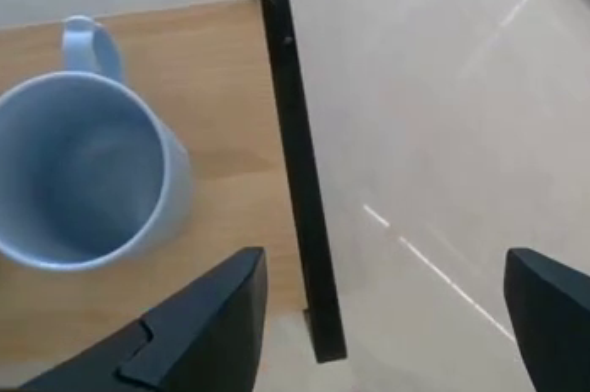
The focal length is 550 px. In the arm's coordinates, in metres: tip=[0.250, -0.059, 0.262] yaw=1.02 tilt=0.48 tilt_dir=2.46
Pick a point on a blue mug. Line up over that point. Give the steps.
Blue mug: pixel (64, 196)
Spot straight below the gripper: (337, 254)
Gap right in the picture ≈ -0.159 m
Gap up in the picture ≈ 0.033 m
Picture right, in the arm's axes = (cos(yaw), sin(yaw)) = (cos(1.02), sin(1.02)) = (0.523, 0.852)
Picture up, in the arm's axes = (-sin(yaw), cos(yaw)) = (-0.852, 0.523)
Move = gap right · picture right + gap up · picture up = -0.159 · (0.523, 0.852) + 0.033 · (-0.852, 0.523) = (-0.111, -0.118) m
Goal = tip + move = (0.250, -0.059) + (-0.111, -0.118) = (0.139, -0.177) m
Length of the move = √((-0.111)² + (-0.118)²) = 0.162 m
Lined up before moving (within 0.02 m)? 0.162 ≥ 0.02, so no
